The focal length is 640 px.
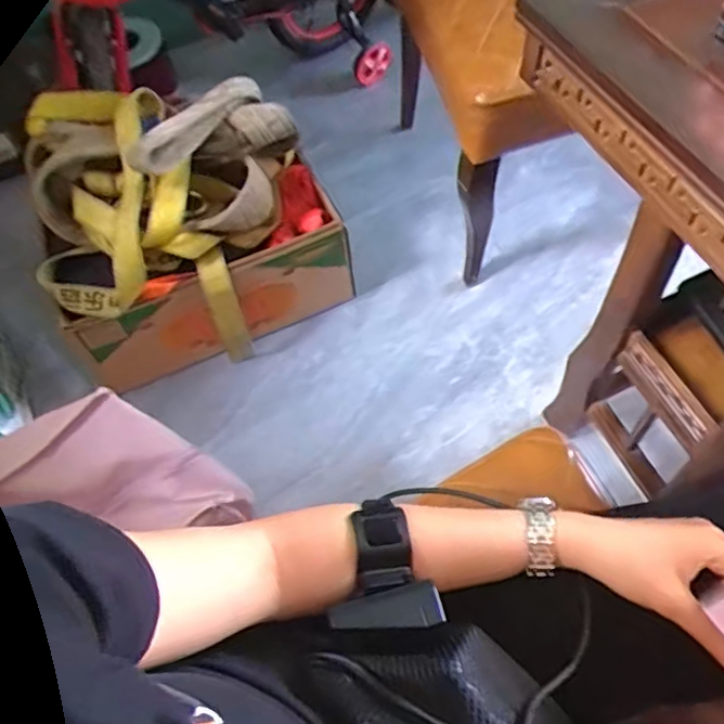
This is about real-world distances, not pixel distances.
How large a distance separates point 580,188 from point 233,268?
2.727 ft

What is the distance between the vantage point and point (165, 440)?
734 millimetres

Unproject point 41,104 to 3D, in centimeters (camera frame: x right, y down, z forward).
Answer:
(-56.7, -45.6, 113.7)

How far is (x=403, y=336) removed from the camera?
1294mm

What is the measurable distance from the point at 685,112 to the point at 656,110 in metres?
0.024

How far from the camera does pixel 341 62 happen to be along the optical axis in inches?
76.69

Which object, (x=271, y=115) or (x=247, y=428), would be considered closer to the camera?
(x=271, y=115)

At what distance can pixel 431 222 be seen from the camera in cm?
142.9

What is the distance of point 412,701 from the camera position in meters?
0.365

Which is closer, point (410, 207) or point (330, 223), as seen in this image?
point (330, 223)

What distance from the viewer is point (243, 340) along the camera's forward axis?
127.1cm

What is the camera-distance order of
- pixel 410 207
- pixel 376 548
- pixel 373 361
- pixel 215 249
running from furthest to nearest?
pixel 410 207 > pixel 373 361 > pixel 215 249 > pixel 376 548

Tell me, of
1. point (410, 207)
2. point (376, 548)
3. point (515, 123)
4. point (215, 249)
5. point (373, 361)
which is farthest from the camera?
point (410, 207)

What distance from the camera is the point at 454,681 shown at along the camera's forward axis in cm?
36.6

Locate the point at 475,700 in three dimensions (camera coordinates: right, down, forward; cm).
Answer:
(6.3, 19.0, 36.0)

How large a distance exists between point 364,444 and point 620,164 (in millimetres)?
717

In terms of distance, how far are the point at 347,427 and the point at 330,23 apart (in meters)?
1.162

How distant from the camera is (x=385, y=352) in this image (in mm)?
1280

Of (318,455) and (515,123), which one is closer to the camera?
(515,123)

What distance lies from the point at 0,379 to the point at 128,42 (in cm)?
131.3

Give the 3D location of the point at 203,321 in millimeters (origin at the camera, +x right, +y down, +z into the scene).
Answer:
(-296, -76, 1199)

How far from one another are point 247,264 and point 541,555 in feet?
2.809

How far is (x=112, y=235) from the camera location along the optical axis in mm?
1084
